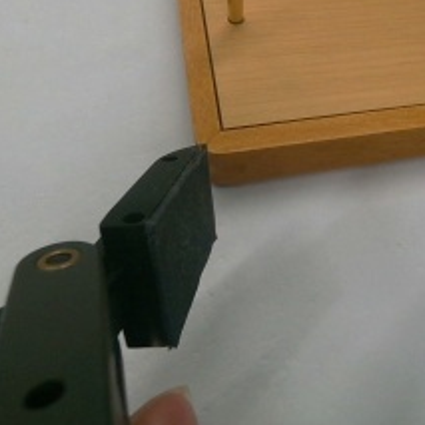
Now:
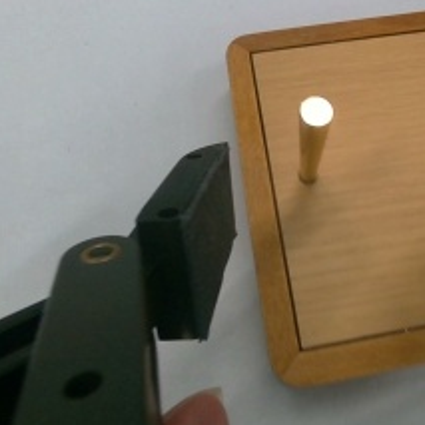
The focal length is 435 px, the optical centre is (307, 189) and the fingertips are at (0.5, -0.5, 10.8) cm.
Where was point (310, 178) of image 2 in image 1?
[237, 20]
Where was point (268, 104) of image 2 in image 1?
out of view
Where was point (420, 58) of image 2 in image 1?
out of view
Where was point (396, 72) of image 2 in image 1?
out of view
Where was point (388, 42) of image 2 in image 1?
out of view
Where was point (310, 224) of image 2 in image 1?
[238, 51]
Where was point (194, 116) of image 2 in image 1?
[142, 1]
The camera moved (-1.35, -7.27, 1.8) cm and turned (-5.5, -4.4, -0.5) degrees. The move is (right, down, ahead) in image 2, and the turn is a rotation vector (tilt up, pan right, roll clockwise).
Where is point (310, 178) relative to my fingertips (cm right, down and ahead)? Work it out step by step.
Same point in image 1: (237, 20)
Lens distortion: small
Corrected for the turn = (237, 20) rotated by (5.5, 4.4, 0.5) degrees = (270, -29)
Shift in y = -29 − 178 = -207 px
Pixels from centre = -29 − 189 = -218 px
Depth = (focal length × move down − pixels from centre × move ahead) / shift = (435 × (-7.27) − (-218) × 1.8) / (-207) = (-3162.45 − (-392.4)) / (-207) = -2770.05 / (-207) = 13.4 cm
Right of the camera = (x − centre x) × depth / focal length = (310 − 307) × 13.4 / 435 = 0.1 cm
Down from the camera = (y − centre y) × depth / focal length = (178 − 189) × 13.4 / 435 = -0.3 cm
From the fingertips = (right, down, depth) − fingertips = (0.1, -0.3, 13.4) − (0.5, -0.5, 10.8) = (-0.4, 0.2, 2.6) cm
Between the fingers? no
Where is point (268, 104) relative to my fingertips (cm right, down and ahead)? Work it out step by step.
Same point in image 1: out of view, so can't triangulate
Depth by eye ≈ 14.5 cm
Right of the camera = (x − centre x) × depth / focal length = (268 − 307) × 14.5 / 435 = -1.3 cm
Down from the camera = (y − centre y) × depth / focal length = (104 − 189) × 14.5 / 435 = -2.8 cm
From the fingertips = (right, down, depth) − fingertips = (-1.3, -2.8, 14.5) − (0.5, -0.5, 10.8) = (-1.8, -2.3, 3.7) cm
Between the fingers? no
